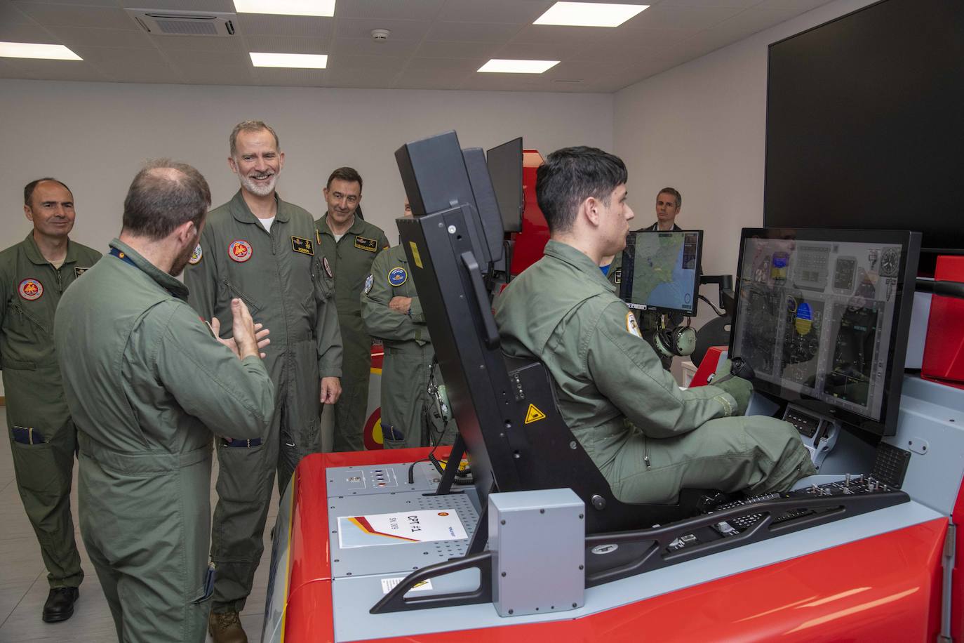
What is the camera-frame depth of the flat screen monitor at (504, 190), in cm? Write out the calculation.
Opposite edges: (506, 142), (506, 234)
True span across the line of sight ≈ 33.0 cm
Span in pixels = 234 - 142 = 92 px
Focal length ≈ 720 px
Distance from the camera = focal length × true span / span in pixels = 720 × 33.0 / 92 = 258.3 cm
